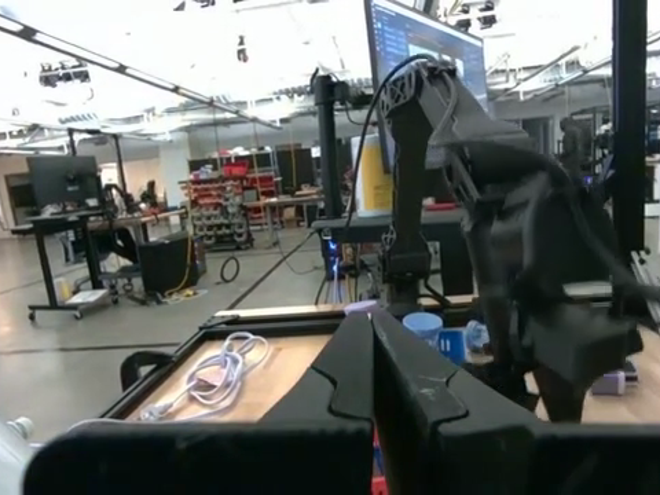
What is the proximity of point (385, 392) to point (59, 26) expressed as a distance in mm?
4487

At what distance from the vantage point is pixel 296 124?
17.980 ft

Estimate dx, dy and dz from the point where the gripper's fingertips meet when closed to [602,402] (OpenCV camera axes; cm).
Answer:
(28.7, 14.9, 36.9)

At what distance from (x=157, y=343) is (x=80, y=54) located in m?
2.577

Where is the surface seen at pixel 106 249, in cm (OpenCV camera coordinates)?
(-225.9, 2.1, 449.2)

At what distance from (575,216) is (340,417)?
27.7 cm

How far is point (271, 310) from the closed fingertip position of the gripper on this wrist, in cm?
80.1

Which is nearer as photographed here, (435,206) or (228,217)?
(435,206)

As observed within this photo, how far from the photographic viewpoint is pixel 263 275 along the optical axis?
4.575m

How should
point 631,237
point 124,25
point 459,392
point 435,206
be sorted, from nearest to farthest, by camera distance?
point 459,392 < point 631,237 < point 435,206 < point 124,25

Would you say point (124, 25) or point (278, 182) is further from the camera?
point (278, 182)

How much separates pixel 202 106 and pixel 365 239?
4778mm

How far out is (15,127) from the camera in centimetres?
518.2

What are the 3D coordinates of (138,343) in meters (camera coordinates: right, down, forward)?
(-1.382, 0.688, 3.195)

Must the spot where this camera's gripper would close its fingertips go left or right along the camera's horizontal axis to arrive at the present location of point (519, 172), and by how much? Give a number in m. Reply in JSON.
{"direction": "right", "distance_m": 0.143}

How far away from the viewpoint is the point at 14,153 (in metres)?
5.283

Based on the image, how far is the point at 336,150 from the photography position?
4.064 feet

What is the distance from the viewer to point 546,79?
4785 mm

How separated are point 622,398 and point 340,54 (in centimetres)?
513.3

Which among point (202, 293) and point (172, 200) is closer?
point (202, 293)

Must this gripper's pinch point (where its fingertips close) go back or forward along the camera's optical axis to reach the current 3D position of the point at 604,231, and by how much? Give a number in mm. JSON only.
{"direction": "forward", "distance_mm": 180}

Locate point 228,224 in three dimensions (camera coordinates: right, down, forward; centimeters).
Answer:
(-123.2, -27.6, 544.3)

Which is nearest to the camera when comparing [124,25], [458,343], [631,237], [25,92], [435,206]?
[458,343]

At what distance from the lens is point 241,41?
4.937 meters

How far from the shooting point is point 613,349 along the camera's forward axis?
11.82 inches

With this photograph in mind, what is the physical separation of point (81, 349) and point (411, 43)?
10.297 ft

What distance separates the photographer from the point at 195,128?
17.732 feet
